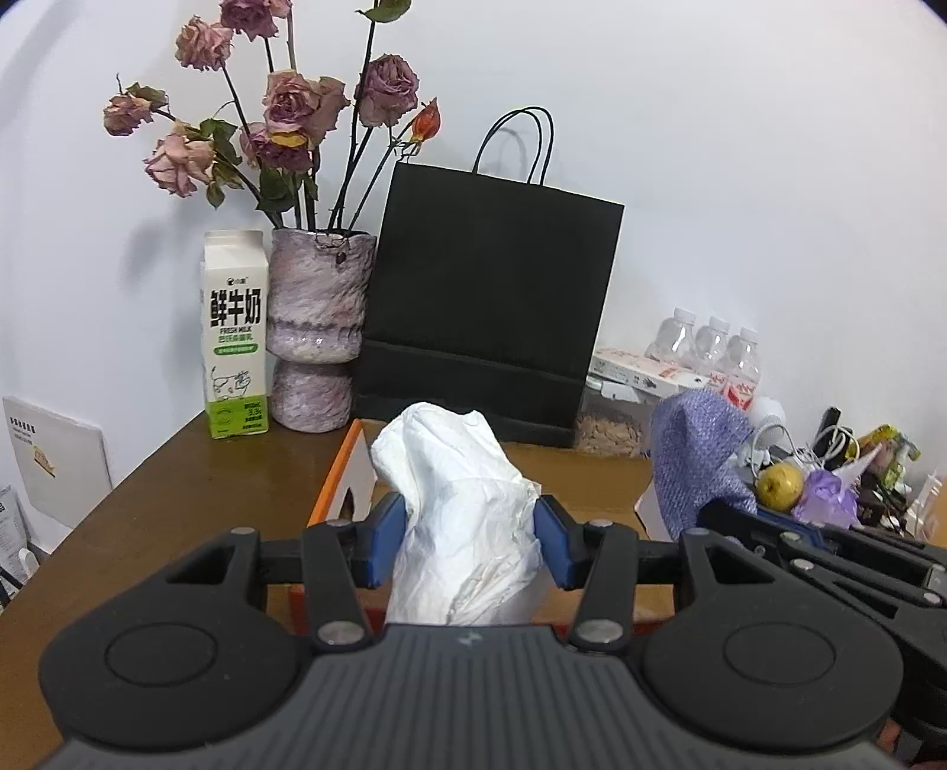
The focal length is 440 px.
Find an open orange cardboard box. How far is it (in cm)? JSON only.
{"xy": [337, 475], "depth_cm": 32.2}
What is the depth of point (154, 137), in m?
0.468
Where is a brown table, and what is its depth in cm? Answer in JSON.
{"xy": [147, 503], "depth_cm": 32.3}
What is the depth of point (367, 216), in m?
0.541
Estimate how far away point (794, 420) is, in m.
0.641
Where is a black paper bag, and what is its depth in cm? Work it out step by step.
Pixel: (490, 295)
Edges: (369, 284), (598, 328)
Size in pixels = √((598 − 369)² + (328 − 284)²) = 233 px
Physical size ≈ 25.4 cm
Distance from the camera = focal length × physical size / size in pixels = 440 × 25.4 / 233 = 48.0 cm
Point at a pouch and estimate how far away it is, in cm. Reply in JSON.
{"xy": [693, 457], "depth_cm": 15.3}
